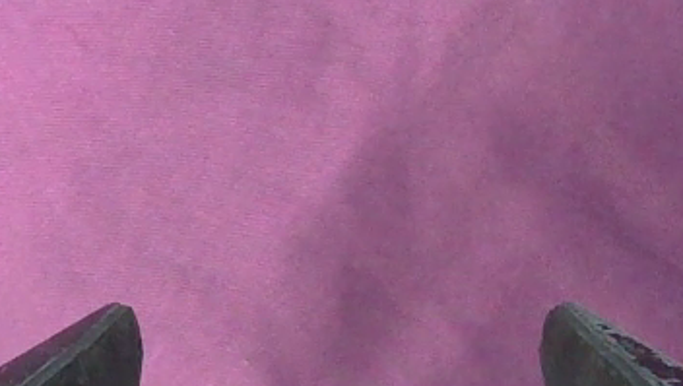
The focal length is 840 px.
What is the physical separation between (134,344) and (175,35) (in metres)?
0.117

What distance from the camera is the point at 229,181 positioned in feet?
0.769

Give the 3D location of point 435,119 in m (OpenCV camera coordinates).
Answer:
(0.025, -0.020, 0.225)

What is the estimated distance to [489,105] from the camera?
0.730ft

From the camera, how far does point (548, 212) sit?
0.218 metres

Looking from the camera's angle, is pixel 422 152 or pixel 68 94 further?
pixel 68 94

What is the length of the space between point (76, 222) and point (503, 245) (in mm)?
121

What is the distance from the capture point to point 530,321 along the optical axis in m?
0.217

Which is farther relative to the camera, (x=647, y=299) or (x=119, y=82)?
(x=119, y=82)

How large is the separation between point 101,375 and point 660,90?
0.157 m

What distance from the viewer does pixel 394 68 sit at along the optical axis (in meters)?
0.228

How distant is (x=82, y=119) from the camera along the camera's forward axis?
0.801 feet

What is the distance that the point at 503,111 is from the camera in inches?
8.73

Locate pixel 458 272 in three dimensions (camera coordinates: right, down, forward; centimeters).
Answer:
(3.1, 2.1, 22.1)

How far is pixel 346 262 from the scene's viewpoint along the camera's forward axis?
0.744ft

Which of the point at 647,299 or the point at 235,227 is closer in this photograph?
the point at 647,299

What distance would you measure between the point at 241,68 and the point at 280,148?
0.025 metres

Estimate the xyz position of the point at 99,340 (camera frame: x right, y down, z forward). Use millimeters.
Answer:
(-36, 22, 125)

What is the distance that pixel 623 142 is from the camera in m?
0.216

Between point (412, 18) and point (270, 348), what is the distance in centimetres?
9.7
